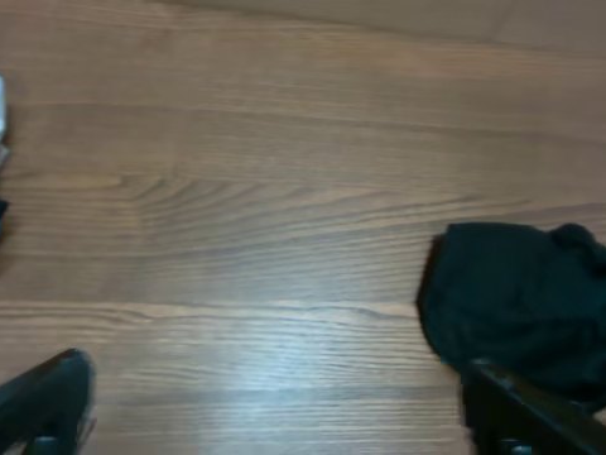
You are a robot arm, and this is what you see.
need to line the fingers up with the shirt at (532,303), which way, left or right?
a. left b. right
b.
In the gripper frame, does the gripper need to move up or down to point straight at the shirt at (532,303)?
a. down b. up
a.
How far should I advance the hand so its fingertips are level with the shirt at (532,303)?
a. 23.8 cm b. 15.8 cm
a.
